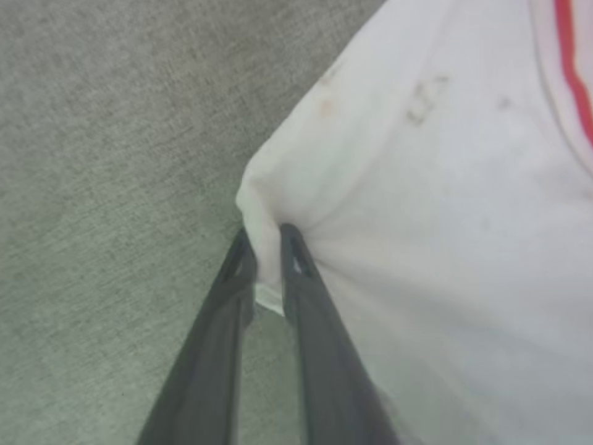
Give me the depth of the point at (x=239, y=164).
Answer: Roughly 80 mm.
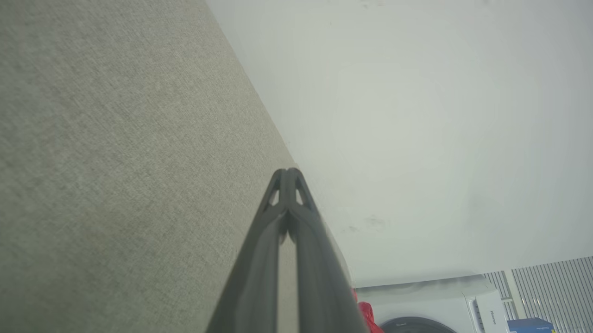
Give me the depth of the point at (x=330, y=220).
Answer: Roughly 904 mm.
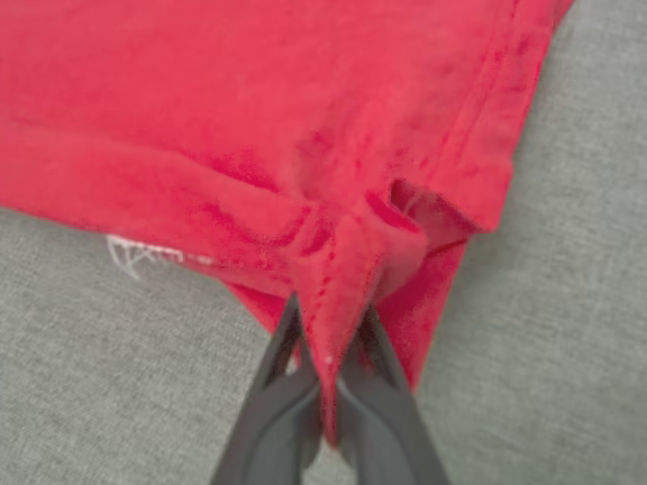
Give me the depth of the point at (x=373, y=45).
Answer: Roughly 177 mm.
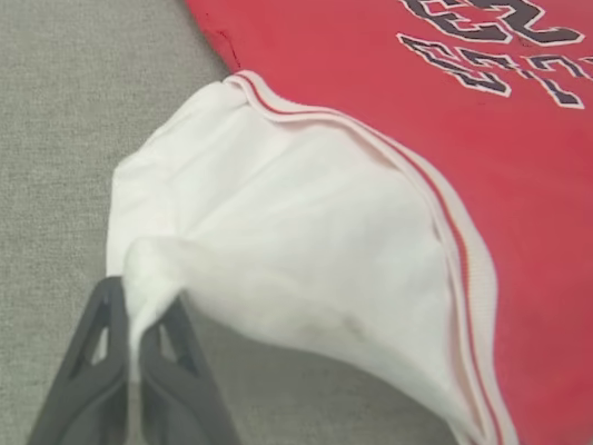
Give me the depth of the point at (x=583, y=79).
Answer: Roughly 321 mm.
